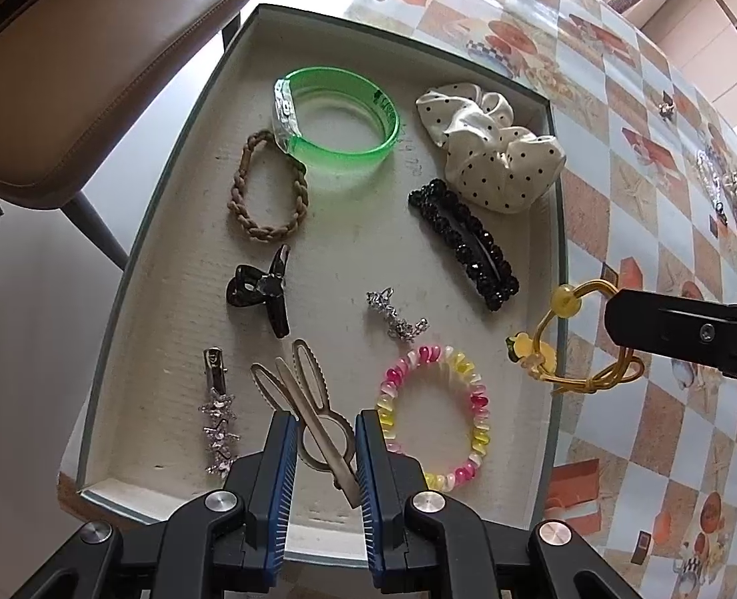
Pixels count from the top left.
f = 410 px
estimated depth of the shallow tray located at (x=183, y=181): 18.1 centimetres
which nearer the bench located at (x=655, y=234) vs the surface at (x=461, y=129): the surface at (x=461, y=129)
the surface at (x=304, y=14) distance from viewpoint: 21.6 centimetres
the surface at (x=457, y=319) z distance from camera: 21.8 centimetres
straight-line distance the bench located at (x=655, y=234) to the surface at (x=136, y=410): 40.4 centimetres
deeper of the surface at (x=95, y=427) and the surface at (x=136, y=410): the surface at (x=136, y=410)
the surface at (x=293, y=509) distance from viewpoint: 17.3 centimetres
